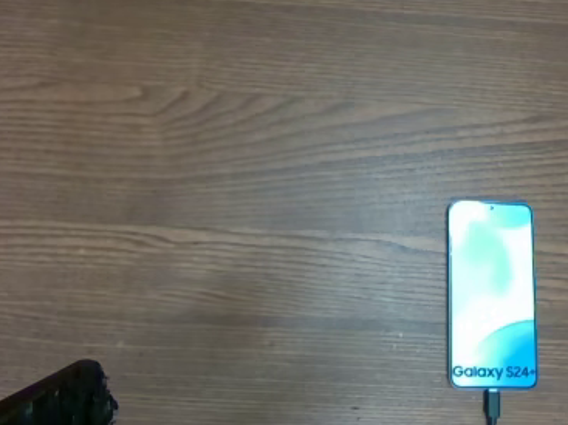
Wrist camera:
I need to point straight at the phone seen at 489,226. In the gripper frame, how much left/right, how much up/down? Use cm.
Right: 12 centimeters, down: 13 centimeters

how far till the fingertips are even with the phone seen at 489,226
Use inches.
13 inches

